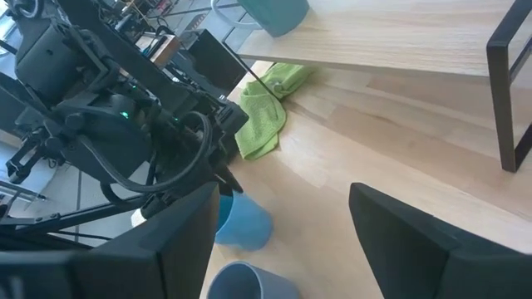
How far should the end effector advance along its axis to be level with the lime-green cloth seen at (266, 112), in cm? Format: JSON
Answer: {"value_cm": 43.8}
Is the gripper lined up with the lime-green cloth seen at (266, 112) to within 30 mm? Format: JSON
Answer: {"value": false}
